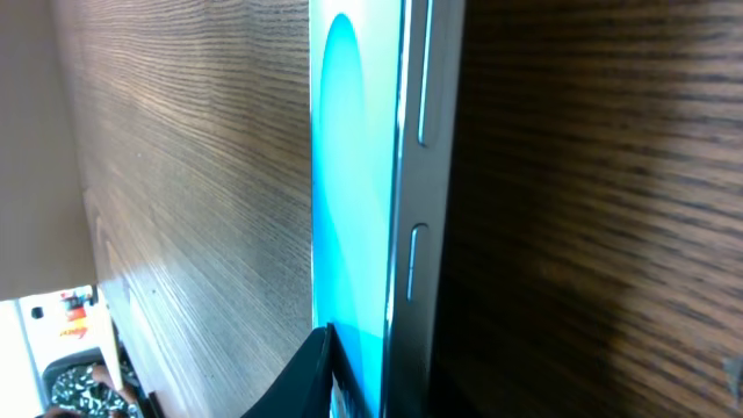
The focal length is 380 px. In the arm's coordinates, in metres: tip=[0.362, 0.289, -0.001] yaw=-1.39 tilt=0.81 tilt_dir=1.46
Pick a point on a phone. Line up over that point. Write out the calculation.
Phone: pixel (386, 42)
Spot straight below the gripper: (401, 327)
Error right in the picture ~ 0.017 m (measured parallel to the ground, though from here the point appears left of the landing spot)
Error up in the picture ~ 0.067 m
Picture right, in the arm's axes = (cos(yaw), sin(yaw)) = (cos(-1.39), sin(-1.39)) = (0.180, -0.984)
Picture up, in the arm's axes = (-sin(yaw), cos(yaw)) = (0.984, 0.180)
Move = error right * picture right + error up * picture up = 0.017 * (0.180, -0.984) + 0.067 * (0.984, 0.180) = (0.069, -0.005) m
Target = tip + move = (0.362, 0.289) + (0.069, -0.005) = (0.431, 0.284) m
Distance to move = sqrt(0.069**2 + (-0.005)**2) = 0.069 m
Already lined up (within 0.02 m)? 0.069 >= 0.02, so no
